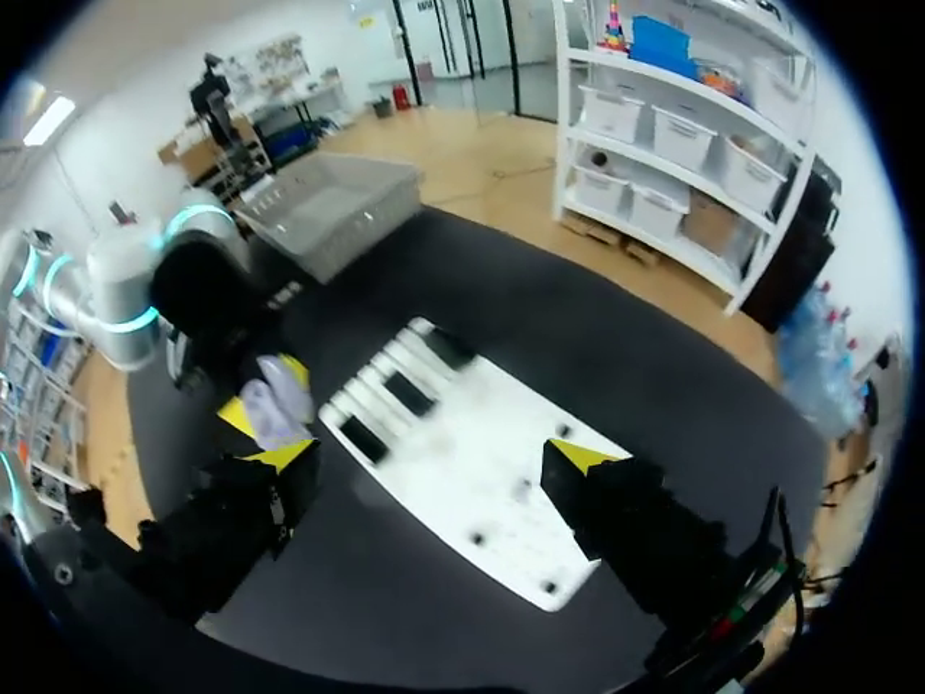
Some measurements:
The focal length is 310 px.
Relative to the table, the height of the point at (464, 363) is 22 millimeters.
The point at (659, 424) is 0 millimeters above the table.
